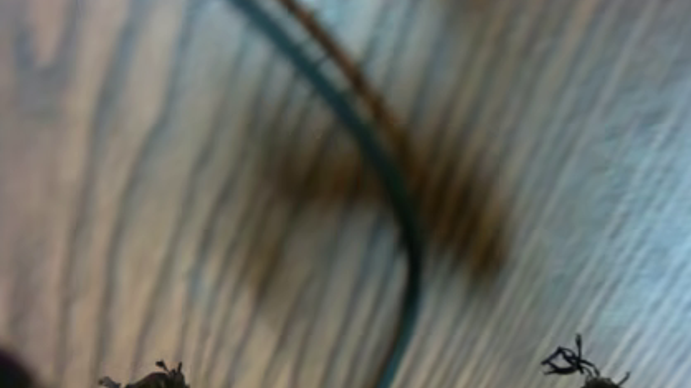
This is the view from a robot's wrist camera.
Need the farther of the spot at pixel [430, 362] and the spot at pixel [513, 32] from the camera.
The spot at pixel [430, 362].
Need the farther of the spot at pixel [488, 304] and the spot at pixel [184, 372] from the camera.
The spot at pixel [184, 372].
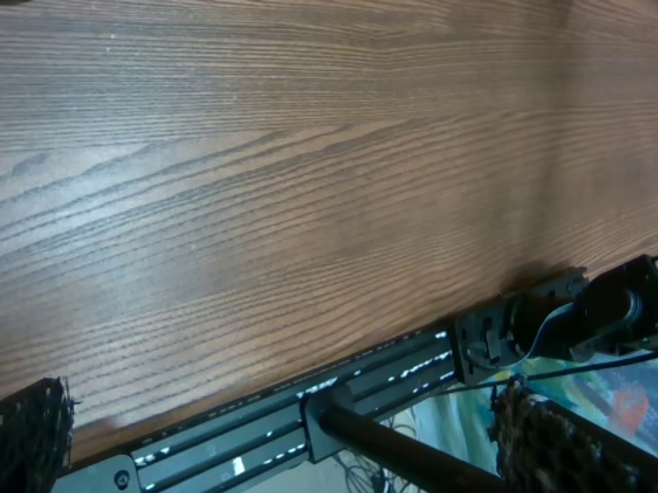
Need the farther of the spot at pixel [59, 243] and the spot at pixel [642, 25] from the camera.
The spot at pixel [642, 25].
Need the farther of the spot at pixel [265, 88] and the spot at pixel [510, 445] from the camera.
The spot at pixel [265, 88].
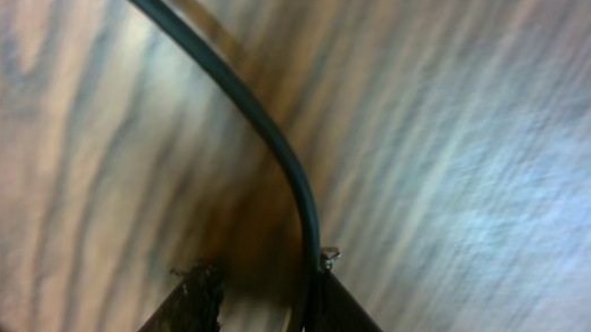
Need the farther of the spot at pixel [488, 264] and the spot at pixel [380, 30] from the camera.
The spot at pixel [488, 264].
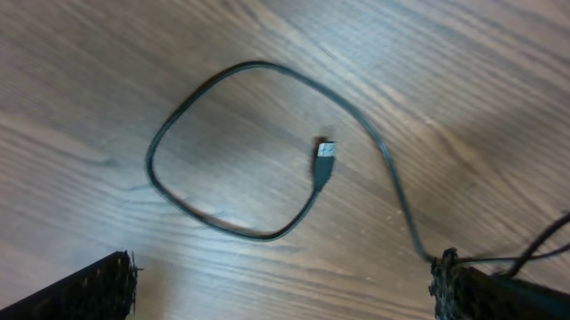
Need the farther of the spot at pixel [410, 228] and the spot at pixel [5, 75] from the camera.
The spot at pixel [410, 228].
